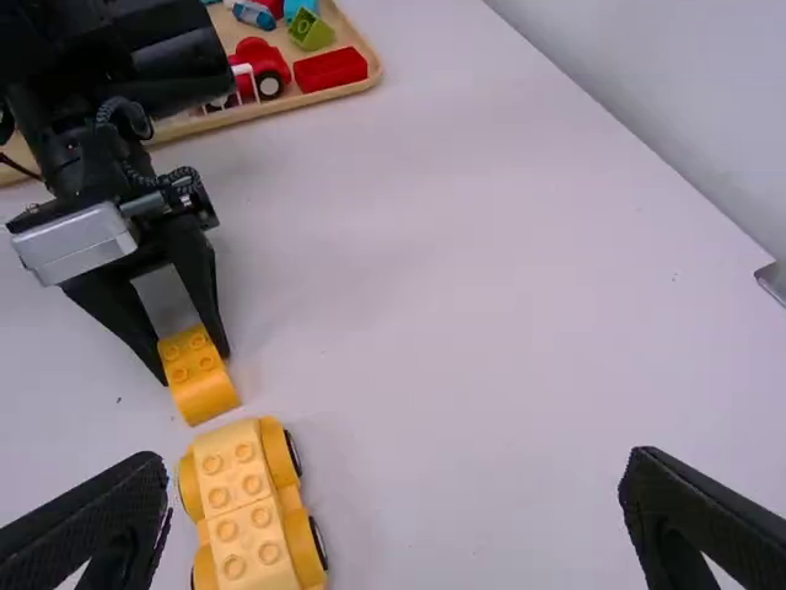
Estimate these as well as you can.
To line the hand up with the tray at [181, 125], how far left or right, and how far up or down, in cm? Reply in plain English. 18.8 centimetres to the left and 2.8 centimetres up, then it's aligned.
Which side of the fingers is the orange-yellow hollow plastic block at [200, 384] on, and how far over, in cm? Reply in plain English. Something like 11.4 centimetres to the left.
